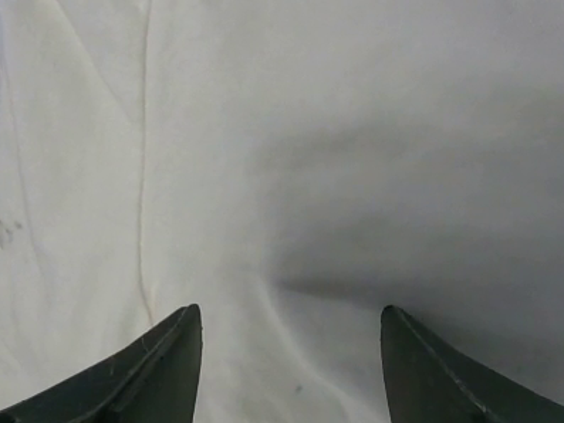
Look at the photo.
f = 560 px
Q1. Distance from camera to the spot at (250, 54): does it exceed 300 millimetres? Answer yes or no.
A1. No.

Q2. How far does the spot at (12, 155) lie from the point of view of this shot?
A2. ~232 millimetres.

Q3. Which is further off, the spot at (334, 335) or the spot at (121, 365)?
A3. The spot at (334, 335).

Q4. The spot at (151, 349) and the spot at (348, 399): which is further from the camera?
A4. The spot at (348, 399).

Q5. How far does the spot at (434, 415) lie from the point of view of this shot?
A5. ~90 millimetres.

Q6. Next, the distance between the spot at (121, 365) and the spot at (434, 415).
A6. ~55 millimetres.

